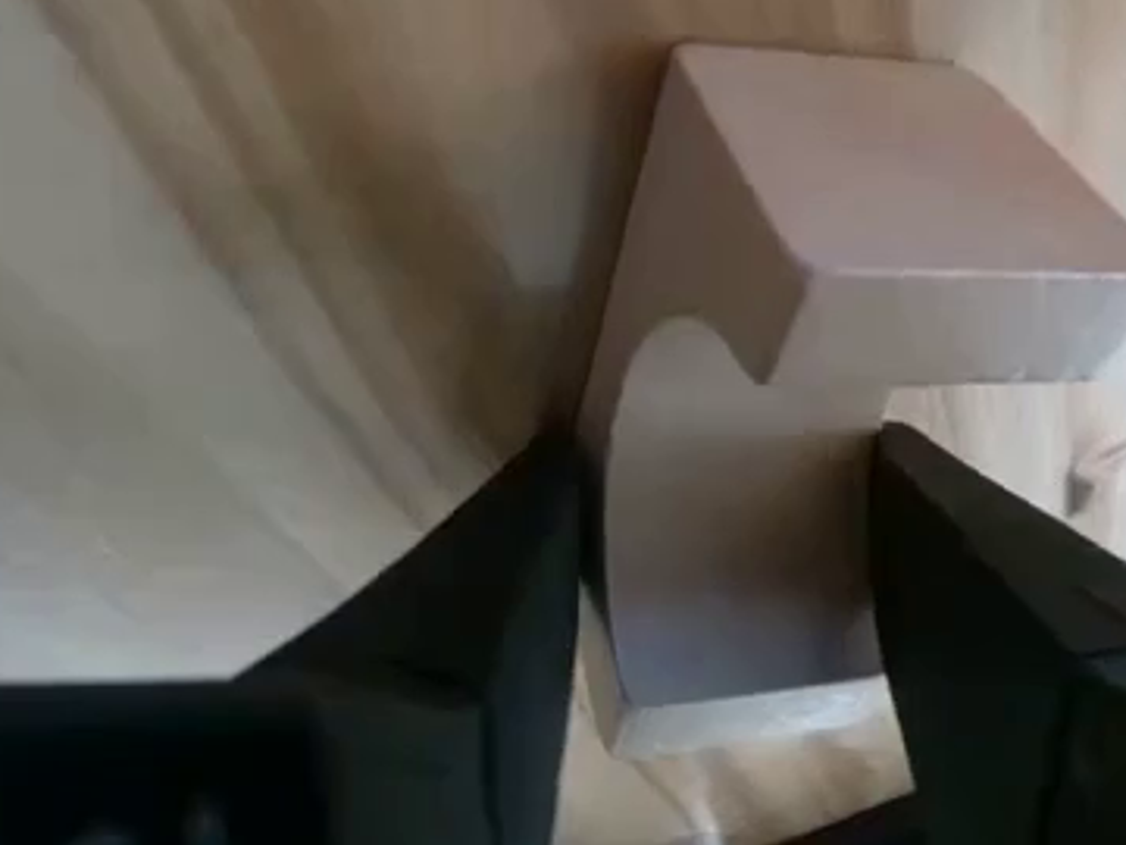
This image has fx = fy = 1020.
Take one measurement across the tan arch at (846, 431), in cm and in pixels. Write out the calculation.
Actual size ≈ 6.8 cm
Edge pixels: (768, 734), (941, 65)
Size in the image = √((941 − 768)² + (734 − 65)²) = 691 px
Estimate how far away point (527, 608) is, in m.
0.07
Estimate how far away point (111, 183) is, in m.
0.08
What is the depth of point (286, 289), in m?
0.09
